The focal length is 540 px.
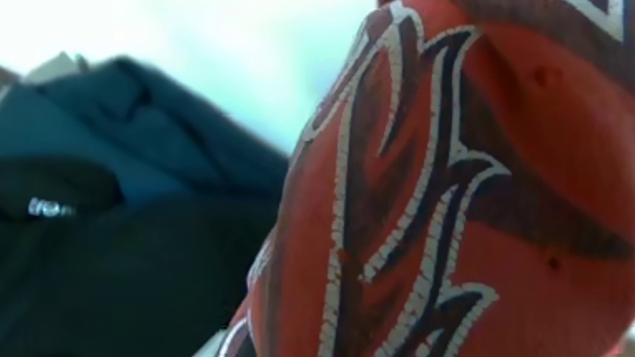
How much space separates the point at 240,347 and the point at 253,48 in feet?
0.805

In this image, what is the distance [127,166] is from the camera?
25.2 centimetres

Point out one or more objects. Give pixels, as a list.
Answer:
- white-outlined lettering [452, 231]

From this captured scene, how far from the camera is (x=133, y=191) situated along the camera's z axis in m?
0.245

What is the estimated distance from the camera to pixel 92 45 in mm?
366

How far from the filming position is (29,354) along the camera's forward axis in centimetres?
19.0

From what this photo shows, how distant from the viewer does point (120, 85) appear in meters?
0.291

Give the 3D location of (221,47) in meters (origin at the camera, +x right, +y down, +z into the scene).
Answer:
(-0.056, -0.077, 0.312)

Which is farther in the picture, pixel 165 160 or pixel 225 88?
pixel 225 88

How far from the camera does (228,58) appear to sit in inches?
12.46

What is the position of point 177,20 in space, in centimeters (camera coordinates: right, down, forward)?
(-8.2, -9.2, 31.2)

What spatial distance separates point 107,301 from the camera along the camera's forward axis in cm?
19.9

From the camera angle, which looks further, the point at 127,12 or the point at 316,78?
the point at 127,12

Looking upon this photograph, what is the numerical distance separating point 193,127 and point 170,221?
8.6cm

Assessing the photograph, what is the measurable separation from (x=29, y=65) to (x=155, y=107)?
7.75 inches

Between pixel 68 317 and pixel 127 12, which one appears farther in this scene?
pixel 127 12

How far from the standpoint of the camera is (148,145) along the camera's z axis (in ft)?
0.874

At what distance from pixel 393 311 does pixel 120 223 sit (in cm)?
17.4
